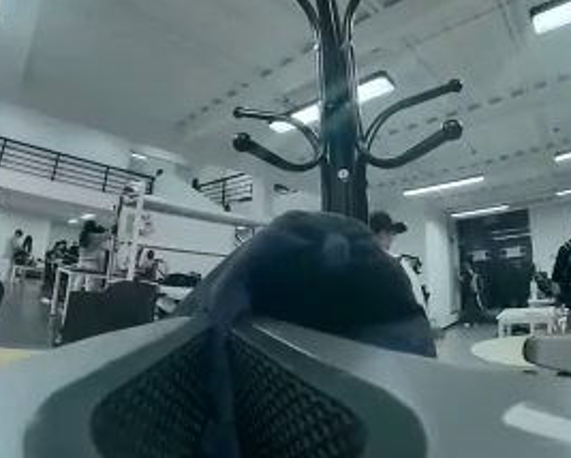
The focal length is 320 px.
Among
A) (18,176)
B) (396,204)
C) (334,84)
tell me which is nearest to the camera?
(334,84)

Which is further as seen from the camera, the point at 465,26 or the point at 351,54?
the point at 465,26

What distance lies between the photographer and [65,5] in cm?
151.7

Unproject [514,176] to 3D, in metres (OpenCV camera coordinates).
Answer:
(3.489, -0.651, 4.531)

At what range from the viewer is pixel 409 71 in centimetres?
253.3

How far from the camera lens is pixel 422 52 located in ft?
7.441

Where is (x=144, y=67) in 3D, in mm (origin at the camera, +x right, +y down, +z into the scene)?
(-1184, -1372, 2336)

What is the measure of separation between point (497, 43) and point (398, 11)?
102.8 cm

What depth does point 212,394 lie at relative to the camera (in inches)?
4.31

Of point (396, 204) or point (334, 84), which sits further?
point (396, 204)

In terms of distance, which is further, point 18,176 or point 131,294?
point 18,176

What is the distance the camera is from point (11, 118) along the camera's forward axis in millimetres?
3688

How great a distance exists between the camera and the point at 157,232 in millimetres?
3180

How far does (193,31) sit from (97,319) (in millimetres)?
1986

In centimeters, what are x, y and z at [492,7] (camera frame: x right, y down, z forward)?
(147.4, -138.1, 173.3)

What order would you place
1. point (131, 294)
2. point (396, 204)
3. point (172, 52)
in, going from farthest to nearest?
point (396, 204), point (172, 52), point (131, 294)

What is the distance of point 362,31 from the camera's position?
1.941 m

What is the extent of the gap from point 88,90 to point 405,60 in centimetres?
296.5

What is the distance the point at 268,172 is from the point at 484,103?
264.6cm

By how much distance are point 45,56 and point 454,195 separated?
18.922 ft

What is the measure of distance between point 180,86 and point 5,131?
142.63 inches

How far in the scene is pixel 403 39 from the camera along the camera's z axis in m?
1.870

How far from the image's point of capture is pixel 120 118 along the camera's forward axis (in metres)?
3.143
